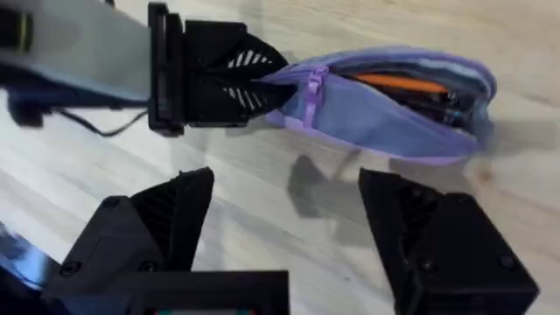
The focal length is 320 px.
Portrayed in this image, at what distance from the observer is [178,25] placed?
0.855 ft

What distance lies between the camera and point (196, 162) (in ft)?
1.407

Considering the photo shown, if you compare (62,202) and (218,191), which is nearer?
(218,191)

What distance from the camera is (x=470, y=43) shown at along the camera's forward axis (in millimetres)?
319

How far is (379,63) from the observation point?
260 mm

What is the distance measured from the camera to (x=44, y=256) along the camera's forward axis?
545 millimetres

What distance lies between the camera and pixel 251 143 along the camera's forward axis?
40.1cm

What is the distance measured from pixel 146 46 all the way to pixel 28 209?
481 mm

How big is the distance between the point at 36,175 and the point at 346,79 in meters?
0.549

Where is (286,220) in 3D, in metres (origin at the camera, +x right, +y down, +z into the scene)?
(0.003, 0.082, 0.386)

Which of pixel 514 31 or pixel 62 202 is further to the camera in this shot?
pixel 62 202

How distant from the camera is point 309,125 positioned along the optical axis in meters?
0.312

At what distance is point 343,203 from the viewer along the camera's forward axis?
1.188 ft

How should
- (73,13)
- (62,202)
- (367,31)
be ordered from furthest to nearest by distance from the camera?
(62,202)
(367,31)
(73,13)

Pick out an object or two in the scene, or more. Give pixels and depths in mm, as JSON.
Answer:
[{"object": "lavender pouch", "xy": [395, 104], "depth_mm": 259}]

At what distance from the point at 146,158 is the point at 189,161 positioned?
7.3 centimetres

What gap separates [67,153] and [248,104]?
39.0cm

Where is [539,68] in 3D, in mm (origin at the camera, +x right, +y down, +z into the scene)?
(240, -79, 300)
